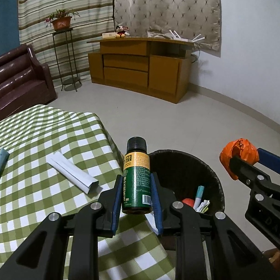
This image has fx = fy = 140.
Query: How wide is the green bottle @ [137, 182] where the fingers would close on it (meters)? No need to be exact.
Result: I'd put it at 0.02 meters.
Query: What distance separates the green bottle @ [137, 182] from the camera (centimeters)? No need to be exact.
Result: 10 centimeters, roughly.
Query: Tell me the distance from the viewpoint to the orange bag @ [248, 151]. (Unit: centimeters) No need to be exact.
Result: Its depth is about 11 centimeters.
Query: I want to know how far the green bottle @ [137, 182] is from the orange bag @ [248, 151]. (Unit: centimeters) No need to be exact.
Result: Estimated: 12 centimeters.
